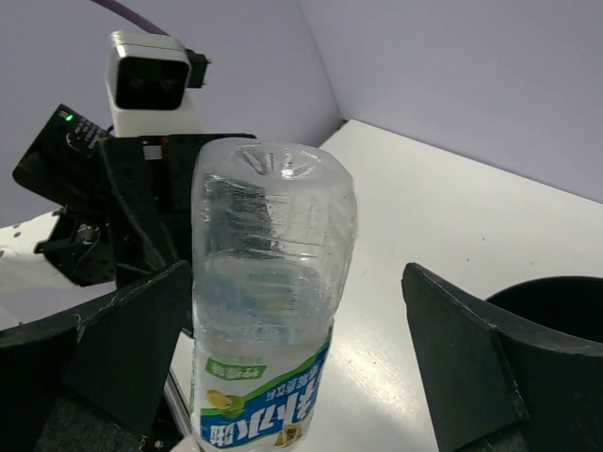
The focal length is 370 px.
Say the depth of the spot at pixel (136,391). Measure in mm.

105 mm

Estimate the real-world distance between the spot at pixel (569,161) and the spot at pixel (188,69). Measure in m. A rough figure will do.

0.58 m

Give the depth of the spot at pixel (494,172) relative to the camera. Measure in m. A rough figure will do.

0.69 m

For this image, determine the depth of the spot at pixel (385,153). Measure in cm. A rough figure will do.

85 cm

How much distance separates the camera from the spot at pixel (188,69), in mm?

229 mm

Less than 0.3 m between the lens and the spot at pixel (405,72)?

Nope

